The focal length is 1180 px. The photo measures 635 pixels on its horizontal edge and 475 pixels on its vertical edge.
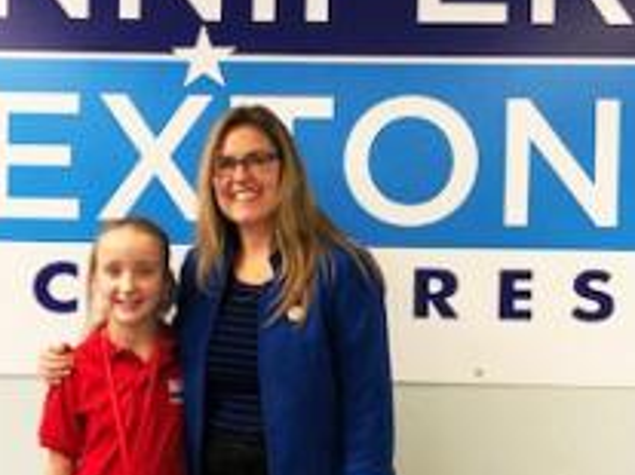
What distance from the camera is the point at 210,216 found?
2117mm

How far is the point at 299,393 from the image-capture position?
6.58 ft

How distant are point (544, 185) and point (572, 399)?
47 centimetres

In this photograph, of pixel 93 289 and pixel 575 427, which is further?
pixel 575 427

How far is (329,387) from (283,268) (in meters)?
0.22

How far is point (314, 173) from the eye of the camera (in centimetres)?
260

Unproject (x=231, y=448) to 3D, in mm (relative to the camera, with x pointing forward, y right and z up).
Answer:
(2044, -151, -371)

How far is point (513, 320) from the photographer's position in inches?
103

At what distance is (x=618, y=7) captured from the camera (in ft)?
8.81

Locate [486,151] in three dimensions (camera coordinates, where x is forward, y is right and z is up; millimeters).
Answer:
(2641, 360, 181)

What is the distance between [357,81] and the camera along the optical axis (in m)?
2.63

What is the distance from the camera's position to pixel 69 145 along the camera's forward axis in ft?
8.43

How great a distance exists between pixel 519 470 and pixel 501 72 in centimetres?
87

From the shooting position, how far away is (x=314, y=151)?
2601 mm

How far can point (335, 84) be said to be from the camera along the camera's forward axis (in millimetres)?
2621

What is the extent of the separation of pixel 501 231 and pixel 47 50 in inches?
41.9

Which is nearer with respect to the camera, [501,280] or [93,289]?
[93,289]

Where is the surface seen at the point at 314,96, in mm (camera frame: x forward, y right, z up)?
(2616, -11, 302)

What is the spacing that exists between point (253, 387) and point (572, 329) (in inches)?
35.0

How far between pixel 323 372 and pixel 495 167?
32.1 inches
